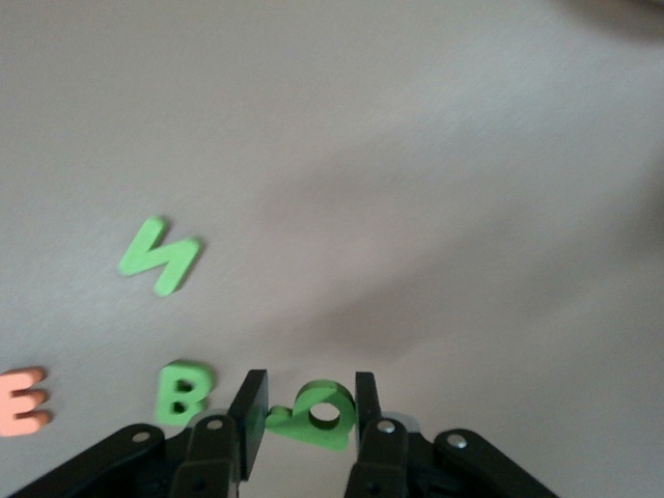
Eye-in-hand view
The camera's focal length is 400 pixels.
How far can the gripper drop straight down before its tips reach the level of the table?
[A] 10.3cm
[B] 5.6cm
B
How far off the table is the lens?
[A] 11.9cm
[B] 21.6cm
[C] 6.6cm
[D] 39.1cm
B
